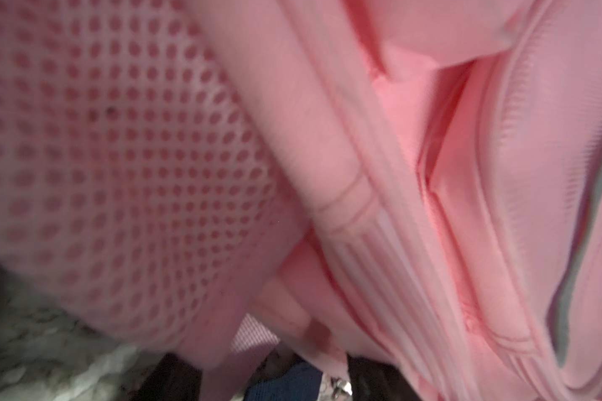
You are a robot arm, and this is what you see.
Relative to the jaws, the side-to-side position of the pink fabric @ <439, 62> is 4.1 cm right.
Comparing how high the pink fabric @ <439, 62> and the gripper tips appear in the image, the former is higher.
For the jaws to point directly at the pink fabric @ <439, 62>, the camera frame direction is up.
